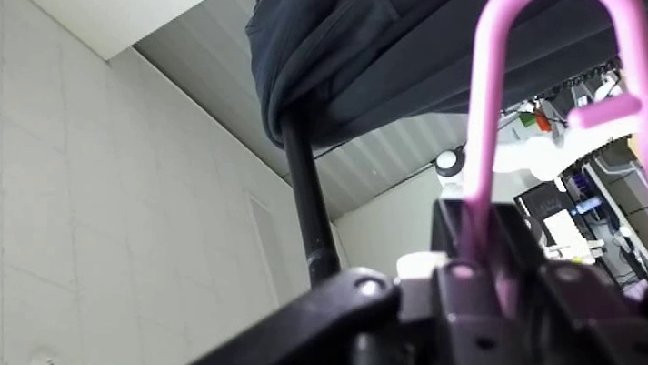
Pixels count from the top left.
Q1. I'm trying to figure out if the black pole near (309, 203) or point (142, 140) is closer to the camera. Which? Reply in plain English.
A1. Pretty sure it's the black pole near (309, 203).

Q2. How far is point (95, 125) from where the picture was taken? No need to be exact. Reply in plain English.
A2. The camera is 10 feet from point (95, 125).

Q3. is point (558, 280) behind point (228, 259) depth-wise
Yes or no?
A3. No

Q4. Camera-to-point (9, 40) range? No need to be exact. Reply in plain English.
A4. About 9 feet.

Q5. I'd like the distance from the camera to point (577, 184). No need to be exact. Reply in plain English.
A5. Estimated at 15 feet.

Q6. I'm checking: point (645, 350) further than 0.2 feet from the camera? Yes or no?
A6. Yes

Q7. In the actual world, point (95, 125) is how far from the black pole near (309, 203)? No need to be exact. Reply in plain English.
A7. They're about 9 feet apart.

